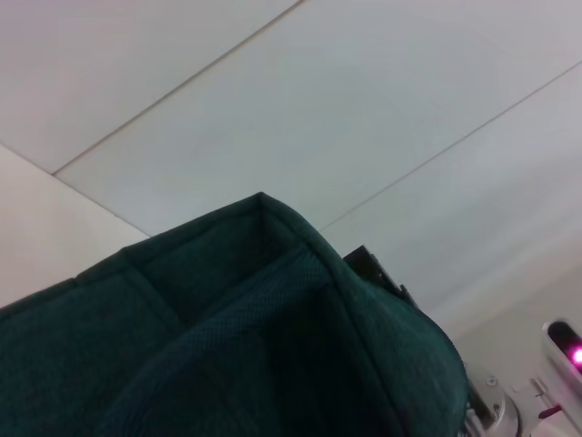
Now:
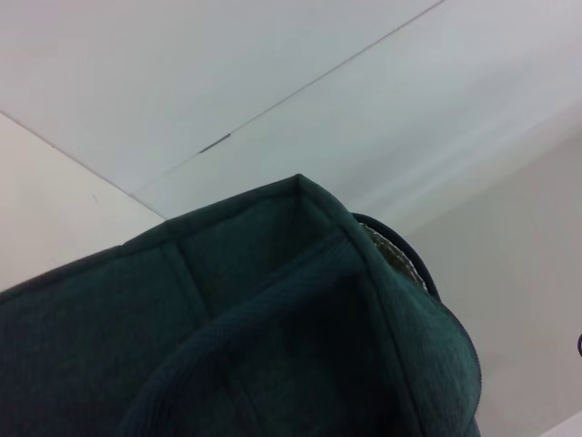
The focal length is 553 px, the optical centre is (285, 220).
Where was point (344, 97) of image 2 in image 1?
[405, 203]
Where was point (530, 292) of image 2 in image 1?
out of view
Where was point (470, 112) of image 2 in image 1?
[531, 204]
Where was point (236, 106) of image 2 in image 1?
[314, 217]
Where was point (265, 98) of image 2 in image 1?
[337, 209]
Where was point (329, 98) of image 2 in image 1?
[392, 205]
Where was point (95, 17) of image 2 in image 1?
[212, 170]
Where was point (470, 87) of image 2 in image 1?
[526, 185]
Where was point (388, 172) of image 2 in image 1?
[458, 260]
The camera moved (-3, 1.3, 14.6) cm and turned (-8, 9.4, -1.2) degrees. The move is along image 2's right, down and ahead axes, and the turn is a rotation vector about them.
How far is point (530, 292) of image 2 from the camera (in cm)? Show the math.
Match in image 1: out of view, so can't triangulate
Depth ≈ 159.6 cm
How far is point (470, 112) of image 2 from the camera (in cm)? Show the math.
Match in image 1: (531, 204)
Lens distortion: small
With the camera's turn undone = (531, 204) rotated by (8, -9.4, 1.2) degrees = (432, 133)
Parallax in x = 432 - 470 = -38 px
Pixels from centre = 432 - 285 = 147 px
Depth = (focal length * move right - pixels from centre * move ahead) / parallax = (553 * (-3) - 147 * 14.6) / (-38) = (-1659 - 2146.2) / (-38) = -3805.2 / (-38) = 100.1 cm
